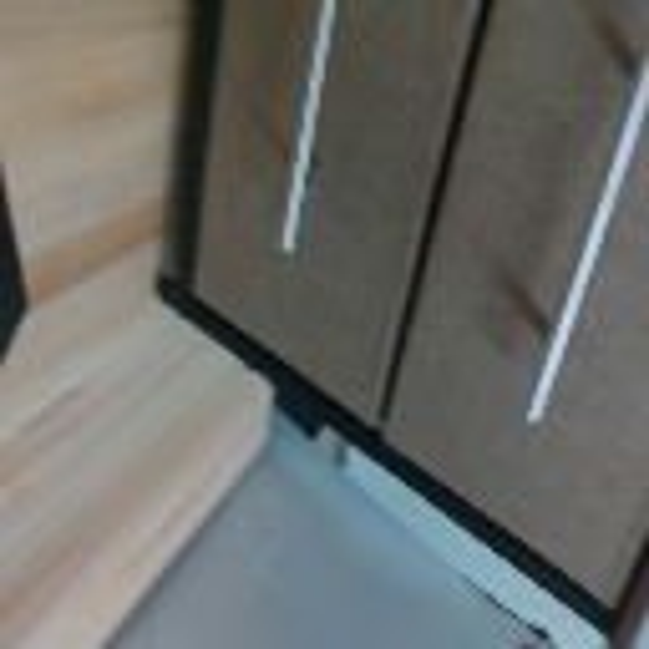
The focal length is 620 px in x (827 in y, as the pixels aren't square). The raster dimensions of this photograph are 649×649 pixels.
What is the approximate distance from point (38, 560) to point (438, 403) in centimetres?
36.7

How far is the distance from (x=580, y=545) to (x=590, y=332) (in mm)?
132

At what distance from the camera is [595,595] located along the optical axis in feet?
1.627

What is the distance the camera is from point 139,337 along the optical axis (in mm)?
600

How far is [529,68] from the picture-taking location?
0.424m

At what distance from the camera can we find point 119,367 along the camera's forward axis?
586mm

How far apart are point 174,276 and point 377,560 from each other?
0.479 meters

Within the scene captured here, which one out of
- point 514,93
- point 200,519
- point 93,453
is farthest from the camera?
point 200,519

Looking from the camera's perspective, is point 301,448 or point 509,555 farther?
point 301,448

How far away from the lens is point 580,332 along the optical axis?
0.452 metres

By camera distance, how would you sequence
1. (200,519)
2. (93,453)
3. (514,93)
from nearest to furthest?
(514,93)
(93,453)
(200,519)

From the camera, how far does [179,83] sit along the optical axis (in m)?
0.546

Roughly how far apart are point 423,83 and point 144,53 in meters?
0.219

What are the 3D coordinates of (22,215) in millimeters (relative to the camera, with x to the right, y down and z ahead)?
(-209, -56, 436)

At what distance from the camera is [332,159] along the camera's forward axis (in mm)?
498

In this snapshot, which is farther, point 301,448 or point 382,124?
point 301,448

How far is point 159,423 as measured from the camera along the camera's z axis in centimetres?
68.0

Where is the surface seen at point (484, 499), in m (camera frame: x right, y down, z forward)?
(0.131, 0.109, 0.518)

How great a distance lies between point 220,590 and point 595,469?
20.14 inches

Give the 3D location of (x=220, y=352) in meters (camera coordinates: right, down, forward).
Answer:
(-0.128, 0.027, 0.761)

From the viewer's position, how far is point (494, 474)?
0.508 meters

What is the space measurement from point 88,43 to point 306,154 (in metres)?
0.168

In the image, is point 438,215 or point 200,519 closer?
point 438,215
